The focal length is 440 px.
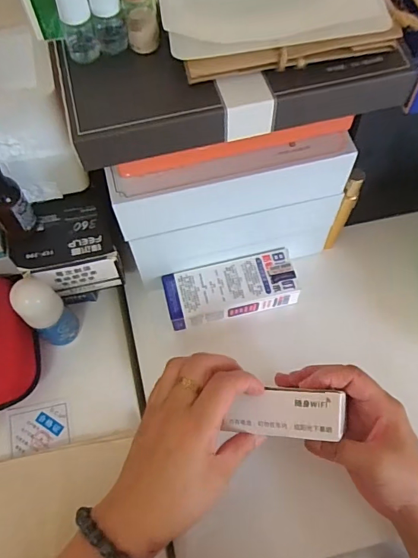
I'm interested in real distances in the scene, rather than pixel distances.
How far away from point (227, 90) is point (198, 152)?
0.064 m

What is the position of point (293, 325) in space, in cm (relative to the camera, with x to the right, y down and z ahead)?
(9.3, 5.2, 47.5)

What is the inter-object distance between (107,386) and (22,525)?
0.142m

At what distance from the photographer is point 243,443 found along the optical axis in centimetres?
31.7

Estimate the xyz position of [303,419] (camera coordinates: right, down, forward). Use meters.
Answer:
(0.070, 0.105, 0.312)

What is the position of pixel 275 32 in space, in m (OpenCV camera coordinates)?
(0.043, -0.157, 0.302)

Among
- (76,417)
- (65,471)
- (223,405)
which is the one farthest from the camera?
(76,417)

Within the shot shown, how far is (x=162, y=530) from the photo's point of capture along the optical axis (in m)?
0.272

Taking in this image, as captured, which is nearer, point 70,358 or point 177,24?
point 177,24

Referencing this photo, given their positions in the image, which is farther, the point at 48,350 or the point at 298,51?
the point at 48,350

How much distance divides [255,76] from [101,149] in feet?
0.369

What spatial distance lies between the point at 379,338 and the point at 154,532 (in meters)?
0.310

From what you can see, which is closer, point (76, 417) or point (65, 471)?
point (65, 471)

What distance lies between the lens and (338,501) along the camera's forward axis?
398 mm

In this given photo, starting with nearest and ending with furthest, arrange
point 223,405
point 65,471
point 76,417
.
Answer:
point 223,405 → point 65,471 → point 76,417

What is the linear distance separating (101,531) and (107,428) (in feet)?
0.480

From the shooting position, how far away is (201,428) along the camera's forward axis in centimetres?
27.8

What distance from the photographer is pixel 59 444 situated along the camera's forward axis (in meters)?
0.402

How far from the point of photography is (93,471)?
379 millimetres

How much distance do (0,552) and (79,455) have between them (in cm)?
10.2

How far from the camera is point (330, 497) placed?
0.402 metres

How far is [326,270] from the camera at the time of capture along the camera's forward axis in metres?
0.491

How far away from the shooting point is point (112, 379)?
0.439 metres
